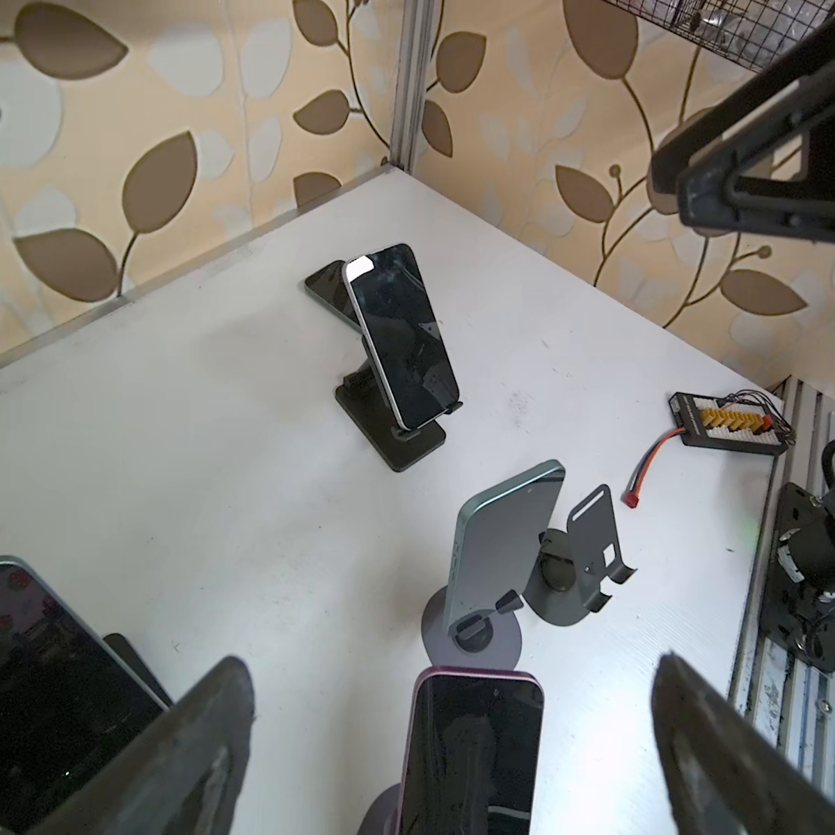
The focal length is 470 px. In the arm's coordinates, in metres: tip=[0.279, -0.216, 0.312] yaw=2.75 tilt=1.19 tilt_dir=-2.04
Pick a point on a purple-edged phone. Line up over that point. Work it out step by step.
Purple-edged phone: pixel (471, 752)
Spot straight below the gripper: (370, 791)
Error right in the image ≈ 0.044 m
Error up in the image ≈ 0.008 m
Image right, in the arm's axes = (cos(yaw), sin(yaw)) = (cos(2.75), sin(2.75)) = (-0.924, 0.382)
Image up, in the arm's axes = (-sin(yaw), cos(yaw)) = (-0.382, -0.924)
Move = error right × image right + error up × image up = 0.044 × (-0.924, 0.382) + 0.008 × (-0.382, -0.924) = (-0.044, 0.009) m
Target = tip + move = (0.279, -0.216) + (-0.044, 0.009) = (0.235, -0.207) m
Distance to move = √((-0.044)² + 0.009²) = 0.045 m
Lined up before the move (within 0.02 m)? 0.045 ≥ 0.02, so no
